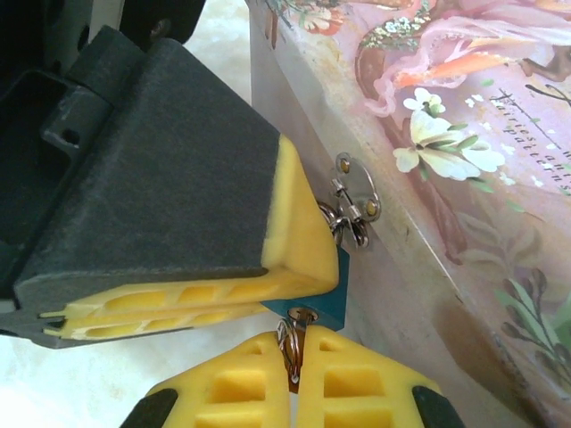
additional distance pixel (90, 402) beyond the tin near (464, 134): 4.3 cm
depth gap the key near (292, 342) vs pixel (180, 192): 2.5 cm
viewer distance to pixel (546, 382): 6.1 cm
